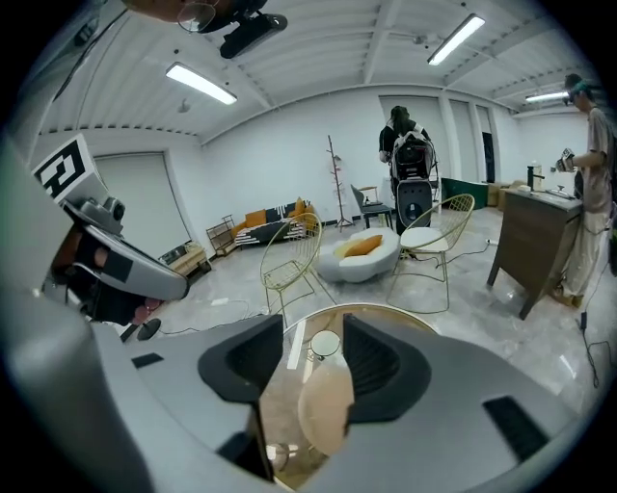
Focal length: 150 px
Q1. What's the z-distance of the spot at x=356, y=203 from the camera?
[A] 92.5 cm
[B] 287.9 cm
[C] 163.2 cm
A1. [B]

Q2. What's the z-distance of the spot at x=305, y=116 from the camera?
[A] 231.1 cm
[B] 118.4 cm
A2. [A]

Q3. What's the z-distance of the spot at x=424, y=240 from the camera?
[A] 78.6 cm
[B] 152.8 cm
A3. [A]

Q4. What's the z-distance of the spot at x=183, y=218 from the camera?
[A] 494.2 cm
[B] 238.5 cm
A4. [B]

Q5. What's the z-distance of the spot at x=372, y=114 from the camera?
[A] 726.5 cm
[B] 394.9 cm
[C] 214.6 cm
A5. [C]

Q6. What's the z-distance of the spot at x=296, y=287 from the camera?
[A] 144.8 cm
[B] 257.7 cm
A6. [A]

